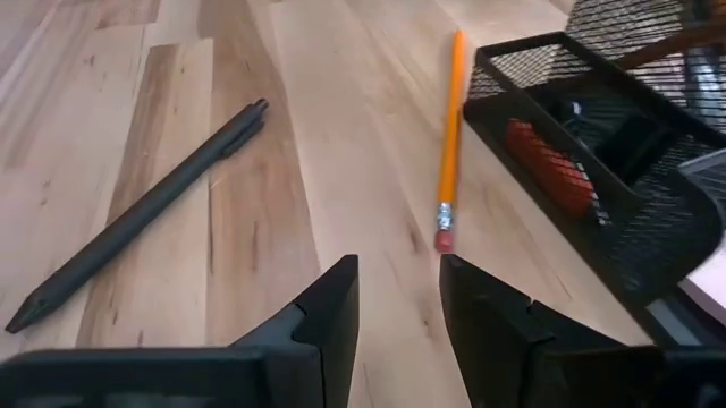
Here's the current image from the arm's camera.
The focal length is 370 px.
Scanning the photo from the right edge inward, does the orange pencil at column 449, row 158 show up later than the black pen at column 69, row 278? no
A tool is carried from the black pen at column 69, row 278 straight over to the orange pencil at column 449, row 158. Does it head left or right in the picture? right
